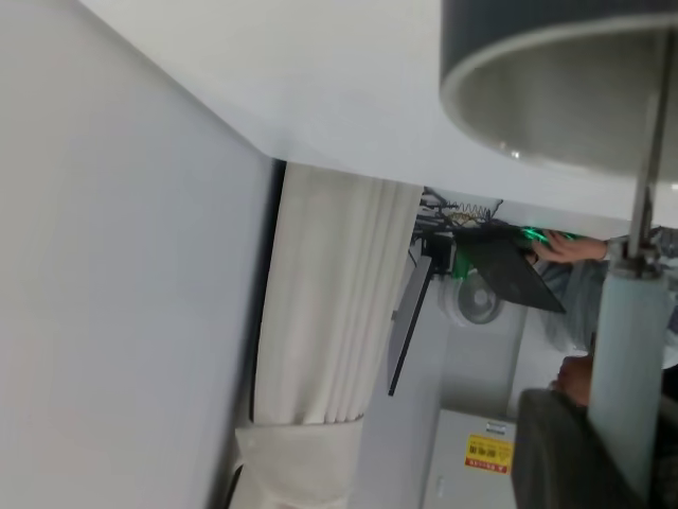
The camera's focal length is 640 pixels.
the pale blue handle located at (630, 371) observed depth: 4.3 inches
point (388, 72) distance from viewpoint: 13.8 inches
farther one between point (361, 370) and point (87, 403): point (361, 370)
